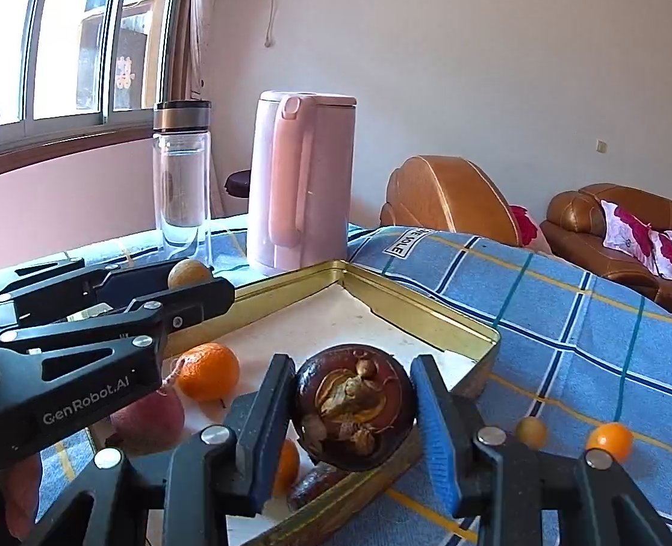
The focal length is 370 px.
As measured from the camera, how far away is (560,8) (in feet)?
5.904

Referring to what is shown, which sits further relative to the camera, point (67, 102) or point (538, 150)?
point (538, 150)

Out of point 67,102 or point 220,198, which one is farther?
point 220,198

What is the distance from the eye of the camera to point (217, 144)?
7.968 feet

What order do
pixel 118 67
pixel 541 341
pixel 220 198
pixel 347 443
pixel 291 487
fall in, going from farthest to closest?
pixel 220 198
pixel 118 67
pixel 541 341
pixel 291 487
pixel 347 443

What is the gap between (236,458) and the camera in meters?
0.073

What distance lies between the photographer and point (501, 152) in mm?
2307

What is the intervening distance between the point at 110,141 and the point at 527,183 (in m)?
2.583

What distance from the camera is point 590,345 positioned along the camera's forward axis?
0.310 meters

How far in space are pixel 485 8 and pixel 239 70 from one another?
177.2 centimetres

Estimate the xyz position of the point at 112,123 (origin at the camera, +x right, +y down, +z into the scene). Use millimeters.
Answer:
(-1074, -710, 1429)

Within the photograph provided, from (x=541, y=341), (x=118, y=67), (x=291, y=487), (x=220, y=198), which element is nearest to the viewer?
(x=291, y=487)

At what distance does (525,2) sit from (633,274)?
197.7 cm

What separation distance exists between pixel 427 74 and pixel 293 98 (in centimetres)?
225.2

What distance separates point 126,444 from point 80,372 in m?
0.136

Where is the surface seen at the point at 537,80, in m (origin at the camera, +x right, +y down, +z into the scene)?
(1.408, -1.362, 2.066)

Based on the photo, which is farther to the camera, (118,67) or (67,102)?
(118,67)

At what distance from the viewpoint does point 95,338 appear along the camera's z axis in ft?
0.363

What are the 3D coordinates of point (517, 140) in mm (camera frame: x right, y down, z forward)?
(1272, -934, 2260)

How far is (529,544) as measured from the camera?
0.141ft

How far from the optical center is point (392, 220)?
1.977 m

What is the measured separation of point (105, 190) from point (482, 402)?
161.5 centimetres

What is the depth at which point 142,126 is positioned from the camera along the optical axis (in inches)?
60.99
